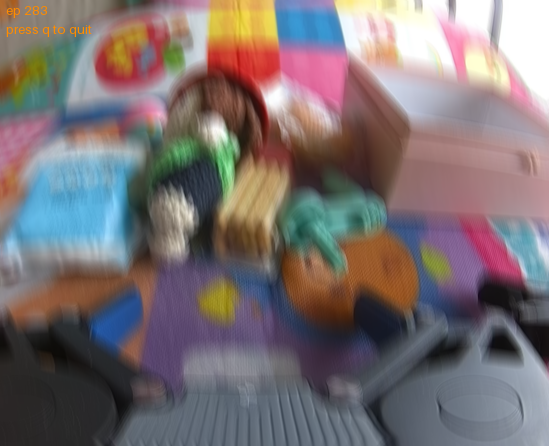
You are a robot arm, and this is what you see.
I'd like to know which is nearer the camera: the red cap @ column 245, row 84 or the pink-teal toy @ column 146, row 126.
The red cap.

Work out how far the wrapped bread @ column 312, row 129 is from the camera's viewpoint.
22.0 cm.

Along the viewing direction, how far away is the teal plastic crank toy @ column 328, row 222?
18.6 cm.

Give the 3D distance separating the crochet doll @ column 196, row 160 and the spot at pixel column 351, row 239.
10.1 cm.

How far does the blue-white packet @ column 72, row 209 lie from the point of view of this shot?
14.4 cm.

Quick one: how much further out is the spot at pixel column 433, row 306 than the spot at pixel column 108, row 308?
5.1 cm.

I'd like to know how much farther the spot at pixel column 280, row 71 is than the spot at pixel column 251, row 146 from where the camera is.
21.8 cm.

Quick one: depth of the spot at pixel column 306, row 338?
14.4 cm.

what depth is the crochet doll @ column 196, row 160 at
15.7 cm.

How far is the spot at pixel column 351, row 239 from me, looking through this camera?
19.6 cm.

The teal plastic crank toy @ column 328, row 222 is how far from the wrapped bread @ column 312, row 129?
7.2 cm.

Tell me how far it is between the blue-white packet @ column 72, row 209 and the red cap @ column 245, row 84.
13.2 cm.

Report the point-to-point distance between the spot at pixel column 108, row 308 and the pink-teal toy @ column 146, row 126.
18.1 cm.

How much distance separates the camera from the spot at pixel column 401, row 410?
5.5 cm.

